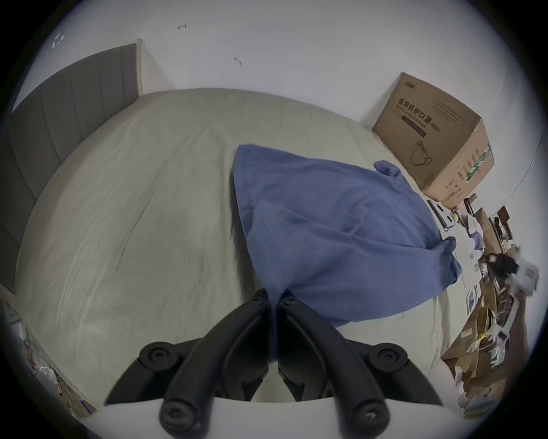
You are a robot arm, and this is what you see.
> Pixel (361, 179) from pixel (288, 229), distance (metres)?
0.283 metres.
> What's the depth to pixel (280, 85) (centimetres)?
68.1 centimetres.
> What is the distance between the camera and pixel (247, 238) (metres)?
0.204 metres.
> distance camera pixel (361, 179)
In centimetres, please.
37.5 centimetres.
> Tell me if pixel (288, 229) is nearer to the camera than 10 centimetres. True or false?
False.
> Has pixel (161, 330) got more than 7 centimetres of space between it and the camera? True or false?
True.
